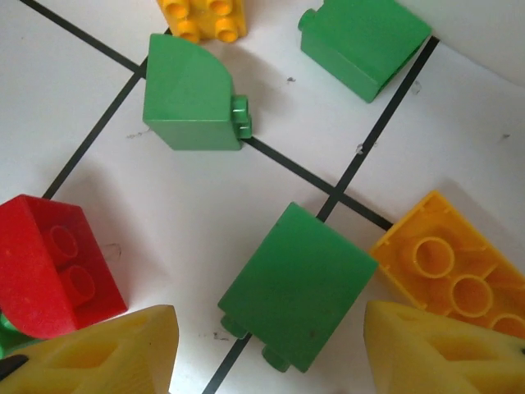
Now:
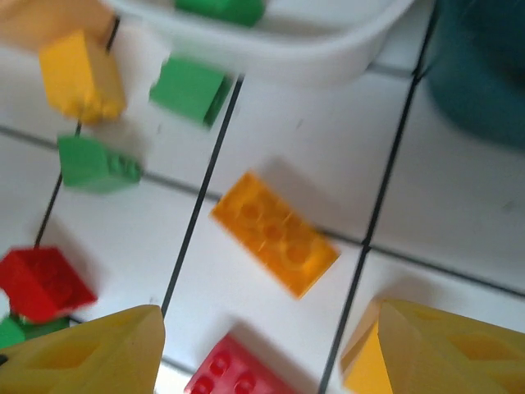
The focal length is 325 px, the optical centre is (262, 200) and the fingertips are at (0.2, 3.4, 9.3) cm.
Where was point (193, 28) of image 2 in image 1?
out of view
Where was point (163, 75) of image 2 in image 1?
[331, 1]
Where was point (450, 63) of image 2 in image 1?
out of view
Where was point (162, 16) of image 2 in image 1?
out of view
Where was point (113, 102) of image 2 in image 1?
[241, 17]
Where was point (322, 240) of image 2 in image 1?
out of view
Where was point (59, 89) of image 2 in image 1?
out of view
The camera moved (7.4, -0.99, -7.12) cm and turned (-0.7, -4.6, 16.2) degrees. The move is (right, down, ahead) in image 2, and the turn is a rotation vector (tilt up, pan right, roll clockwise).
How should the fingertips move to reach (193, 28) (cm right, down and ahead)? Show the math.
In image 1: out of view, so can't triangulate
Depth ≈ 13.8 cm
Right of the camera = (x − centre x) × depth ÷ focal length = (193 − 262) × 13.8 ÷ 325 = -2.9 cm
Down from the camera = (y − centre y) × depth ÷ focal length = (28 − 200) × 13.8 ÷ 325 = -7.3 cm
From the fingertips = (right, down, depth) − fingertips = (-2.9, -7.3, 13.8) − (0.2, 3.4, 9.3) = (-3.1, -10.7, 4.5) cm
Between the fingers? no
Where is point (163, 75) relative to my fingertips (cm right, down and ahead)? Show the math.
In image 1: (331, 1)
Lens distortion: small
Corrected for the turn = (331, 1) rotated by (0.7, 4.6, -16.2) degrees = (298, -23)
Parallax in x = 298 − 163 = 135 px
Pixels from centre = 298 − 262 = 36 px
Depth = (focal length × move right − pixels from centre × move ahead) ÷ parallax = (325 × 7.4 − 36 × (-7.12)) ÷ 135 = (2405 − (-256.32)) ÷ 135 = 2661.32 ÷ 135 = 19.7 cm
Right of the camera = (x − centre x) × depth ÷ focal length = (163 − 262) × 19.7 ÷ 325 = -6.0 cm
Down from the camera = (y − centre y) × depth ÷ focal length = (75 − 200) × 19.7 ÷ 325 = -7.6 cm
From the fingertips = (right, down, depth) − fingertips = (-6.0, -7.6, 19.7) − (0.2, 3.4, 9.3) = (-6.2, -11.0, 10.4) cm
Between the fingers? no
